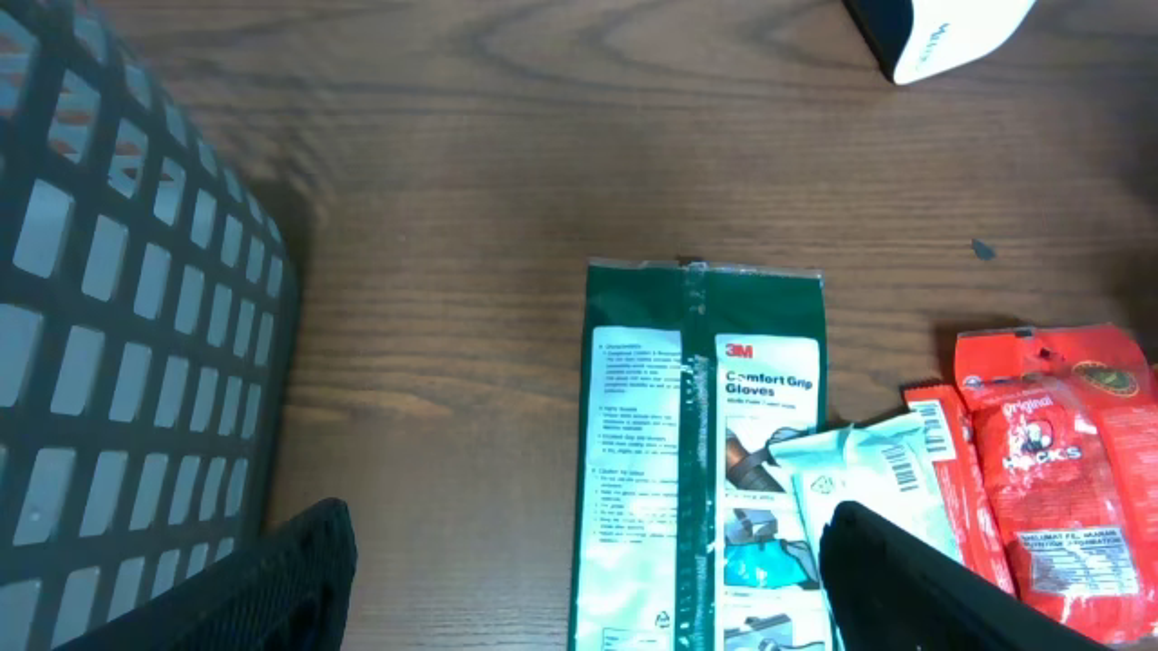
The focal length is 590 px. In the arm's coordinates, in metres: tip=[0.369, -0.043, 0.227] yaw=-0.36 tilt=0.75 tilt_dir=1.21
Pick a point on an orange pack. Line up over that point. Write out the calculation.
Orange pack: at (1055, 386)
Going straight down, the gripper lands at: (581, 511)
Gap right in the picture ≈ 0.249 m
Gap up in the picture ≈ 0.064 m
Picture right, in the arm's axes = (cos(yaw), sin(yaw)) = (cos(-0.36), sin(-0.36)) = (0.936, -0.352)
Picture up, in the arm's axes = (-sin(yaw), cos(yaw)) = (0.352, 0.936)
Move = gap right · picture right + gap up · picture up = 0.249 · (0.936, -0.352) + 0.064 · (0.352, 0.936) = (0.256, -0.028) m
New position = tip + move = (0.369, -0.043) + (0.256, -0.028) = (0.625, -0.071) m
Distance to move = √(0.256² + (-0.028)²) = 0.258 m
Lined up before moving (within 0.02 m)? 0.258 ≥ 0.02, so no
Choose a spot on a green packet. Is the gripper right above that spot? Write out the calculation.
Green packet: at (706, 351)
Going straight down, the gripper lands at: (581, 511)
Gap right in the picture ≈ 0.070 m
Gap up in the picture ≈ 0.087 m
Picture right, in the arm's axes = (cos(yaw), sin(yaw)) = (cos(-0.36), sin(-0.36)) = (0.936, -0.352)
Picture up, in the arm's axes = (-sin(yaw), cos(yaw)) = (0.352, 0.936)
Move = gap right · picture right + gap up · picture up = 0.070 · (0.936, -0.352) + 0.087 · (0.352, 0.936) = (0.096, 0.057) m
New position = tip + move = (0.369, -0.043) + (0.096, 0.057) = (0.465, 0.014) m
Distance to move = √(0.096² + 0.057²) = 0.112 m
Lined up (within 0.02 m)? 0.112 ≥ 0.02, so no
